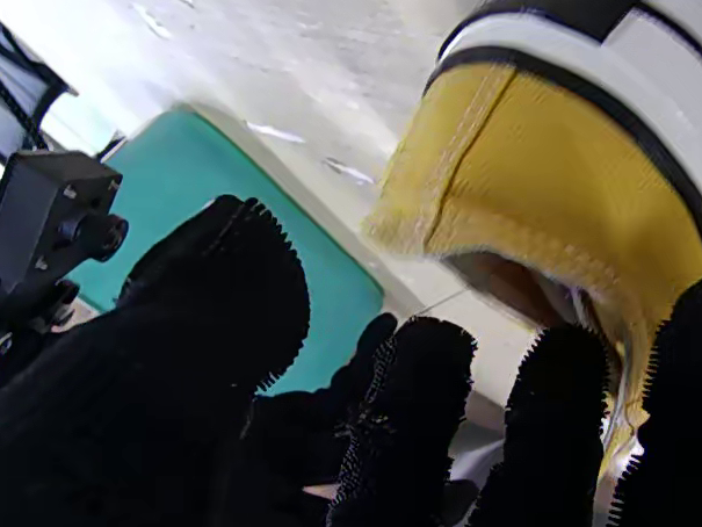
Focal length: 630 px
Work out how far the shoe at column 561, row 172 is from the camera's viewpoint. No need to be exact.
10 centimeters

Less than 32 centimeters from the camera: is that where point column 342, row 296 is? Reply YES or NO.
NO

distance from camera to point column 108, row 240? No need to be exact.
25 centimeters

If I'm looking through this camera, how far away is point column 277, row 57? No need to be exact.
30 centimeters

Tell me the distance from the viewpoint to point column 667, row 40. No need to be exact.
10 centimeters

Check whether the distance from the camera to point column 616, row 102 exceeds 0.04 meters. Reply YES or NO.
YES

